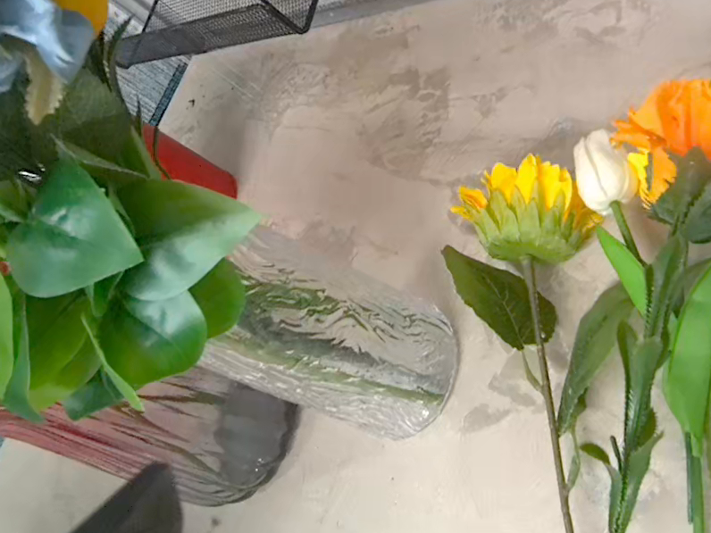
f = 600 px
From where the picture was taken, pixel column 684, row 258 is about 26 centimeters away.
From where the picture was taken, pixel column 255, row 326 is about 30 centimeters away.
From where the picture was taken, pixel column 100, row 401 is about 28 centimeters away.
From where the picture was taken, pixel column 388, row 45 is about 57 centimeters away.
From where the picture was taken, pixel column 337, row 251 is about 51 centimeters away.
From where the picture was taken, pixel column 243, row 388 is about 44 centimeters away.
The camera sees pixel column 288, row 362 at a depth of 32 centimeters.
